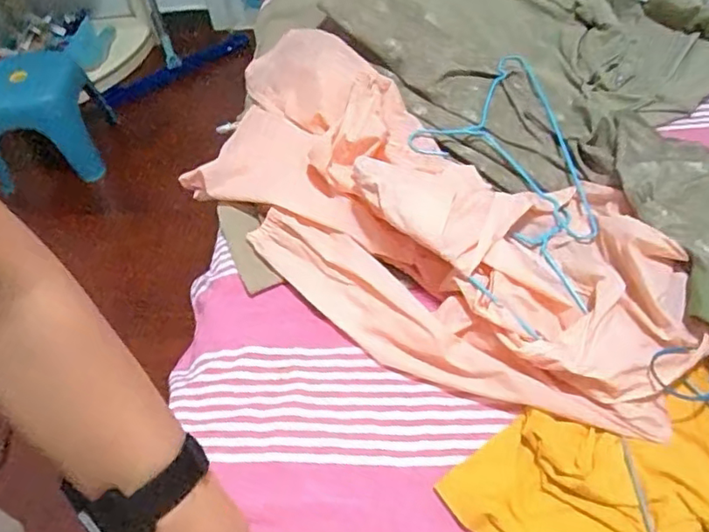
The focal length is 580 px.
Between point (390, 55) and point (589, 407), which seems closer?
point (589, 407)

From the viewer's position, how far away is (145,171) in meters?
1.628

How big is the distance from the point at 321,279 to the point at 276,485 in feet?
0.714

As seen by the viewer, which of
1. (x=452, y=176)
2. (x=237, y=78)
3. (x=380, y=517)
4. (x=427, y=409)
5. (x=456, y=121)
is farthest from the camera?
(x=237, y=78)

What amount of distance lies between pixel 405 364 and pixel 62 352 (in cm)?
34.8

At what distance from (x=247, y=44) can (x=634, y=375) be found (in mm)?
1606

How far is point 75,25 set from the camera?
5.885 ft

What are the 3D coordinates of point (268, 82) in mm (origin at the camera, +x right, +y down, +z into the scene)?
(-132, -282, 883)

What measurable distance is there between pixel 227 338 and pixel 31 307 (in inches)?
13.62

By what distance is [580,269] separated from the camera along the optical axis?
2.011 ft

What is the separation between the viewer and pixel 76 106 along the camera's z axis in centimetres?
157.1

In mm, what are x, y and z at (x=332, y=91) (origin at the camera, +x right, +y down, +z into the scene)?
(-29, -233, 769)

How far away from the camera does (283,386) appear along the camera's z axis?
577 mm

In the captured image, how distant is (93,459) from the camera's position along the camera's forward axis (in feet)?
1.035

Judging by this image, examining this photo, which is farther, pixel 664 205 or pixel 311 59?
pixel 311 59

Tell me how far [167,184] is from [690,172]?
134.3cm

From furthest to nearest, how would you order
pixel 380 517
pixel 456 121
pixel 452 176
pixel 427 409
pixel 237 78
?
pixel 237 78 > pixel 456 121 > pixel 452 176 > pixel 427 409 > pixel 380 517

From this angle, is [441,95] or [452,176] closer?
[452,176]

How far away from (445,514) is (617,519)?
0.458ft

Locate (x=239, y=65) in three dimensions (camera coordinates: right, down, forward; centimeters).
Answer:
(-36.3, -63.4, 181.3)

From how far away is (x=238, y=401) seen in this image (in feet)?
1.867

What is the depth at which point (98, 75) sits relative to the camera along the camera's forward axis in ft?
6.026

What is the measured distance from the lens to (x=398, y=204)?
0.585 metres
